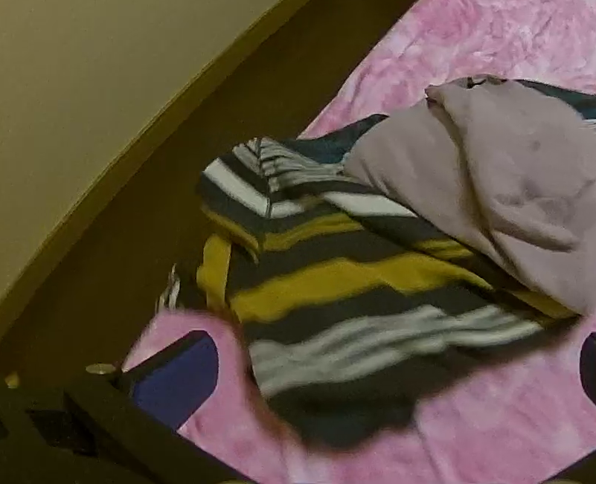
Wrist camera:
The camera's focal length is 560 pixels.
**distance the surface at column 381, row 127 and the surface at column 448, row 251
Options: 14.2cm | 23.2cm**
14.2cm

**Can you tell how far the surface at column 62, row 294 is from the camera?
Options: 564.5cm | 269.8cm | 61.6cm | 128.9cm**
128.9cm

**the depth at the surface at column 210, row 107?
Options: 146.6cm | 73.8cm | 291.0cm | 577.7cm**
146.6cm

